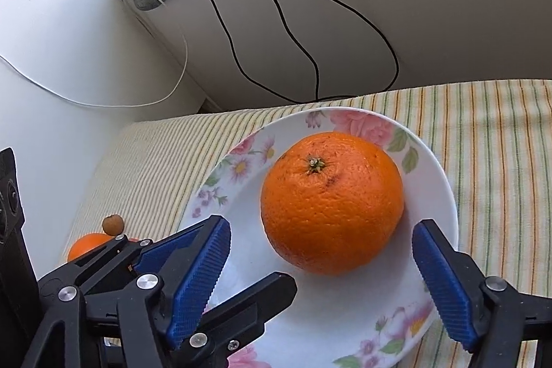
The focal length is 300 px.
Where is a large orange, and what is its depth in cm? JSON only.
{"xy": [331, 197], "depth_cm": 12.4}
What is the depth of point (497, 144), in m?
0.163
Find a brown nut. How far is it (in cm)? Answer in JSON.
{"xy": [113, 226], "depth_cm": 27.0}
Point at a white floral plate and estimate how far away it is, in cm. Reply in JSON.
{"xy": [347, 327], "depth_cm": 12.9}
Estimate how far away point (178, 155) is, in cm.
30.4
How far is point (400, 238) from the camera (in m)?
0.144
